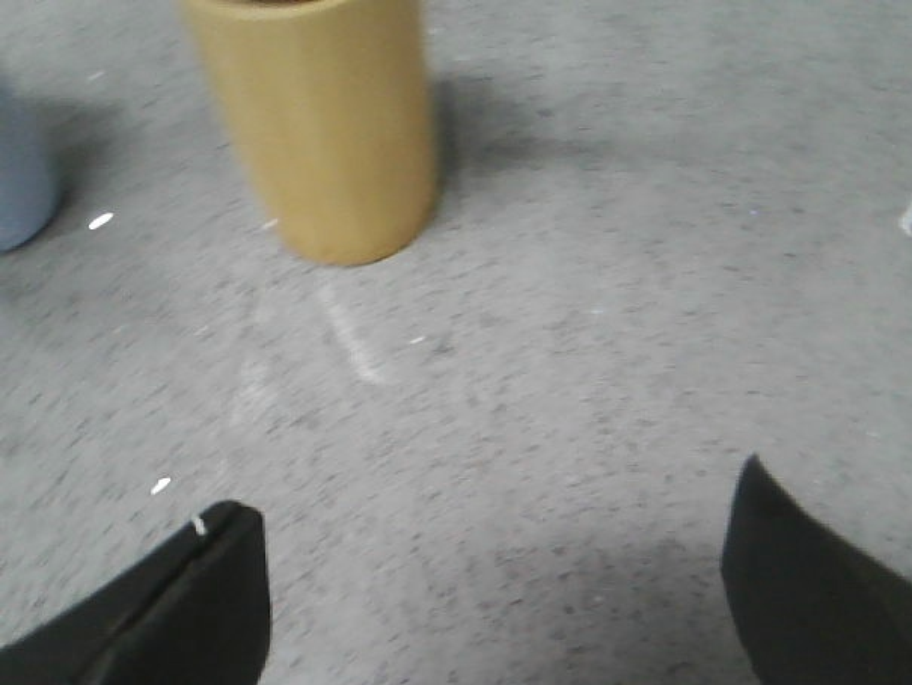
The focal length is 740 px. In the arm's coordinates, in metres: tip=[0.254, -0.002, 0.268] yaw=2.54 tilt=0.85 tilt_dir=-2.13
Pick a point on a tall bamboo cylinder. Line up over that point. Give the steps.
Tall bamboo cylinder: at (320, 86)
Going straight down, the gripper lands at: (520, 655)
Gap right in the picture ≈ -0.054 m
Gap up in the picture ≈ 0.157 m
Picture right, in the arm's axes = (cos(yaw), sin(yaw)) = (cos(2.54), sin(2.54)) = (-0.824, 0.566)
Picture up, in the arm's axes = (-sin(yaw), cos(yaw)) = (-0.566, -0.824)
Move = gap right × picture right + gap up × picture up = -0.054 × (-0.824, 0.566) + 0.157 × (-0.566, -0.824) = (-0.044, -0.160) m
Goal = tip + move = (0.254, -0.002) + (-0.044, -0.160) = (0.210, -0.162) m
Distance to move = √((-0.044)² + (-0.160)²) = 0.166 m
Lined up before moving (within 0.02 m)? 0.166 ≥ 0.02, so no
